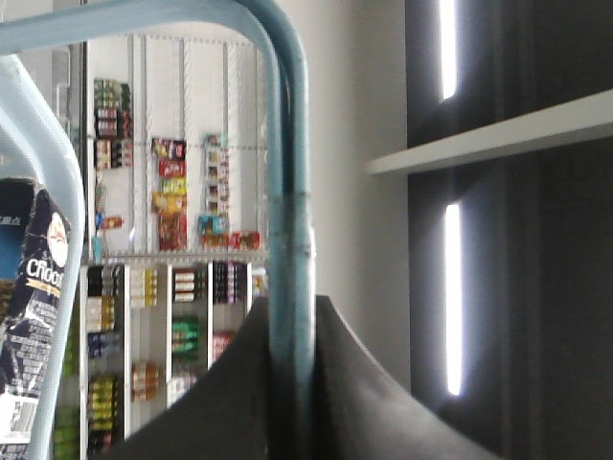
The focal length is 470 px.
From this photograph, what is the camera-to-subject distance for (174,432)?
0.063m

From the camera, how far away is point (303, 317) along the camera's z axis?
9.8 cm

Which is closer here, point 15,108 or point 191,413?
point 191,413

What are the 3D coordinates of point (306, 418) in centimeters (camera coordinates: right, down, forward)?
(0.2, 4.1, 9.2)

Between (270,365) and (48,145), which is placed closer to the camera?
(270,365)

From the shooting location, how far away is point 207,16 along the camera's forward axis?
0.424 feet

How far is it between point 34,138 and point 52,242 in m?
0.062

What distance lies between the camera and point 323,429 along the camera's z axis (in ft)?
0.259

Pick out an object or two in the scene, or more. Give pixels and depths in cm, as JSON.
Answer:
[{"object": "dark navy cookie box", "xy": [34, 316], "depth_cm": 25.7}, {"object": "basket", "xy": [288, 191], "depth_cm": 10.5}]

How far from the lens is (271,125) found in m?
0.107

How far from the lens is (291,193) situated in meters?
0.105

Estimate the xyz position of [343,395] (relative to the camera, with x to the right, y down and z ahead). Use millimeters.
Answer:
(8, 29, 75)

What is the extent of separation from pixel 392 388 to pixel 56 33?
15.5 cm

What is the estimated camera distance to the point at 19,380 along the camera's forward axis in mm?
250

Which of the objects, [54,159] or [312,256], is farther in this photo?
[54,159]

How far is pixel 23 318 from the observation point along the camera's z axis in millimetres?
251

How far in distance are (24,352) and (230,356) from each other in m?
0.213
